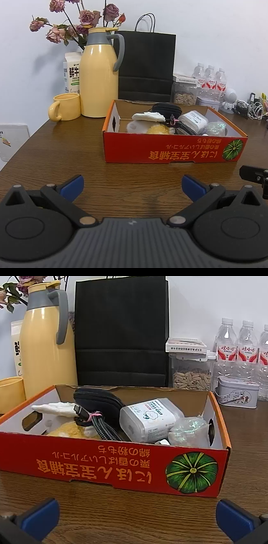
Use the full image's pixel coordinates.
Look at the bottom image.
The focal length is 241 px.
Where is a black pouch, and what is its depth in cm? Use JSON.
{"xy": [95, 401], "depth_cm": 33.8}
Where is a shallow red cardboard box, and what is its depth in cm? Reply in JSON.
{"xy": [105, 466], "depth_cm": 28.1}
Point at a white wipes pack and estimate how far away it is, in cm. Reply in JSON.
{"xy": [150, 417], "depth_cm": 35.0}
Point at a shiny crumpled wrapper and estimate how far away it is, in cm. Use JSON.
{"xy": [188, 431], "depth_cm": 31.7}
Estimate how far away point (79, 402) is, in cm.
34.9
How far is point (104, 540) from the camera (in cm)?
22.7
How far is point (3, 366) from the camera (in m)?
0.804
